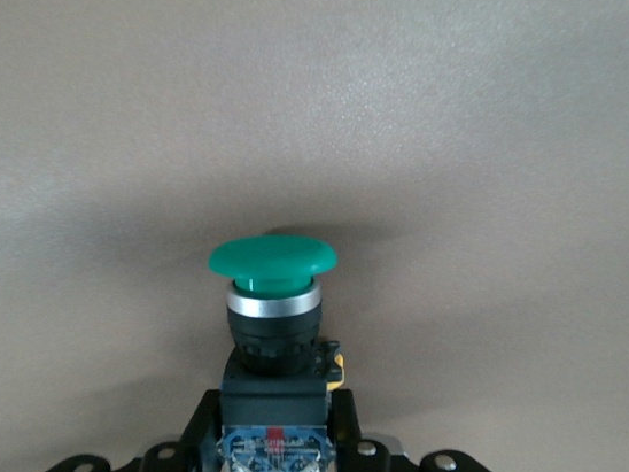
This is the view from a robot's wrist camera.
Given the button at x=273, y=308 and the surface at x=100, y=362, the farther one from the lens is the surface at x=100, y=362.
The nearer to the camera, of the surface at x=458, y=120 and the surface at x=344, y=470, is the surface at x=344, y=470.
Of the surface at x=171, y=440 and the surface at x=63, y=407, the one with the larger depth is the surface at x=63, y=407.
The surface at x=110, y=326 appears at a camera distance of 0.16 metres.
